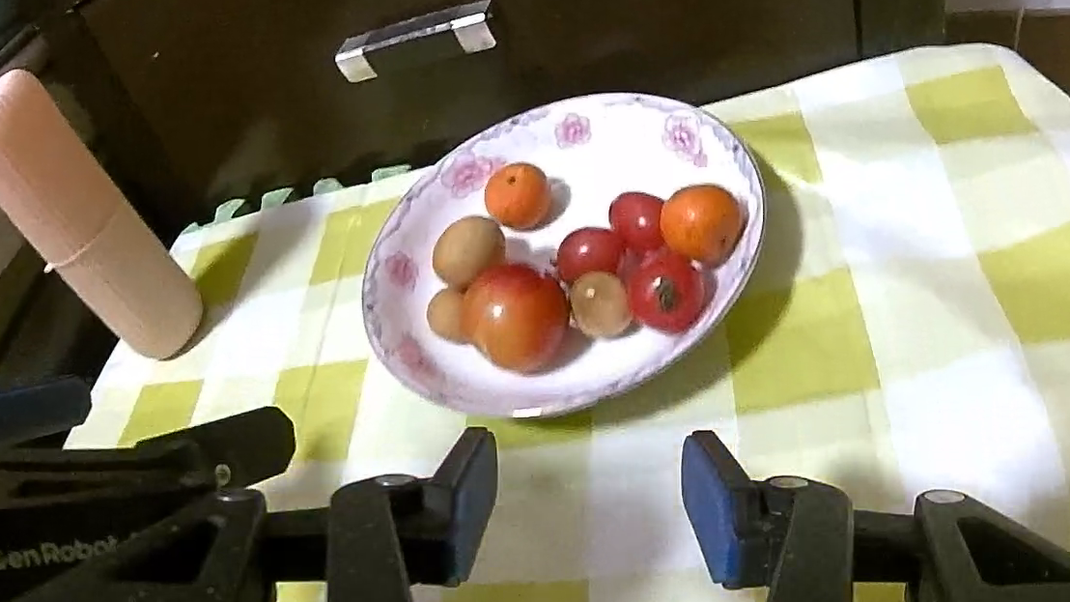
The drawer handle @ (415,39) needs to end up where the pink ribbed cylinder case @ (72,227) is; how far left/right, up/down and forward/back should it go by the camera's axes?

18.1 centimetres to the left / 9.8 centimetres down / 4.7 centimetres back

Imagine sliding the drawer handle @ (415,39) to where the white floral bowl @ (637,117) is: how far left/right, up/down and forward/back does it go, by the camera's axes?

11.5 centimetres to the right / 4.4 centimetres down / 0.3 centimetres forward

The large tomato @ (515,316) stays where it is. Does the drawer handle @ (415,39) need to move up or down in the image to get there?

down

